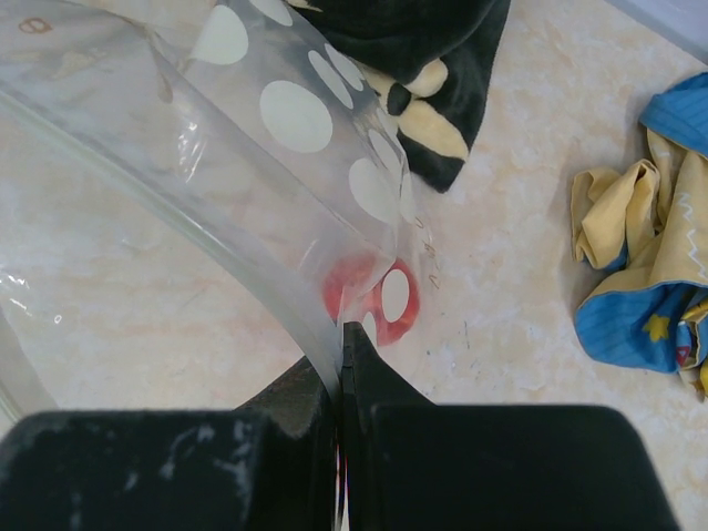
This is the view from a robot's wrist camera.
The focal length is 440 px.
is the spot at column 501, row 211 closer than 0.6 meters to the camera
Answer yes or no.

yes

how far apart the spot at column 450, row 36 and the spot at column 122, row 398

35.1 centimeters

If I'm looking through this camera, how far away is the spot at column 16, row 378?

28.7 centimeters

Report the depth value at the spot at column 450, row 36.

31.4 centimeters

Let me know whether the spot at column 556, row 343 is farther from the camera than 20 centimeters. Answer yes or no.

yes

